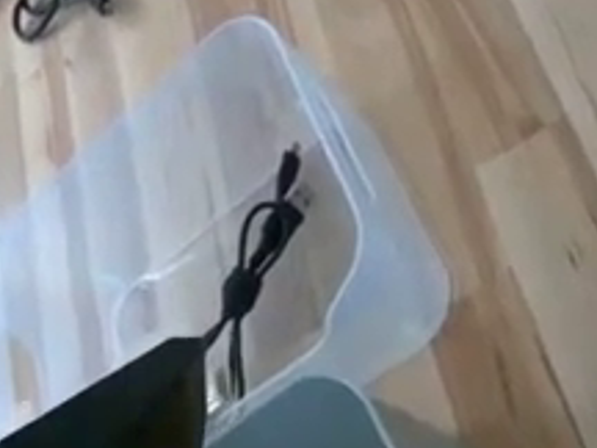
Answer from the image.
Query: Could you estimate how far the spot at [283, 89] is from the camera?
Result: approx. 18 in
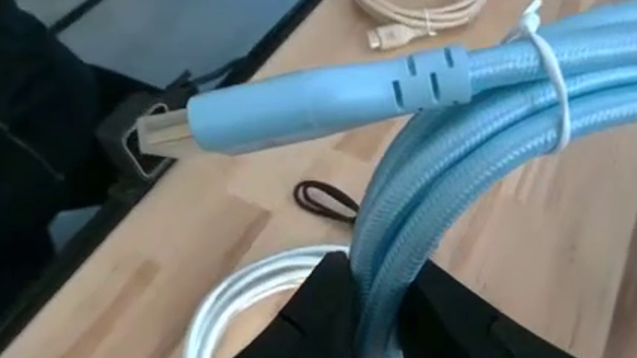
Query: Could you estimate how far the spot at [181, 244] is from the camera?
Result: approx. 13 in
